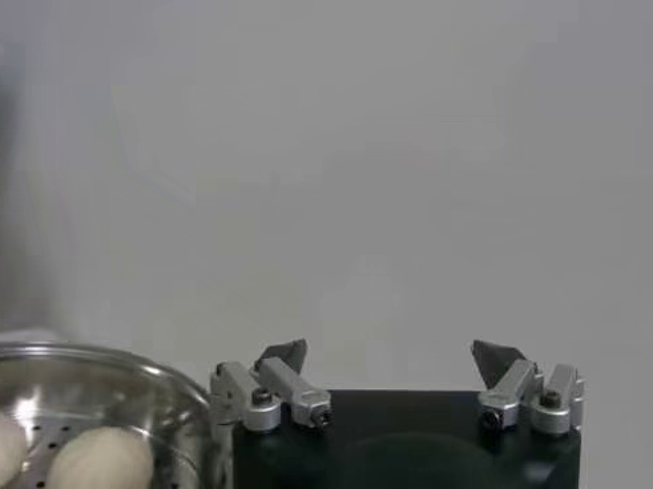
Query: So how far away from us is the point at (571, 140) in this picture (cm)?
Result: Looks like 38.8 centimetres.
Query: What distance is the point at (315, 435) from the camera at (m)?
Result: Maybe 0.142 metres.
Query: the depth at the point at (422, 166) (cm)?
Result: About 47.5 centimetres.
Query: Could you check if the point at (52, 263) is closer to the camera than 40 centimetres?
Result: No.
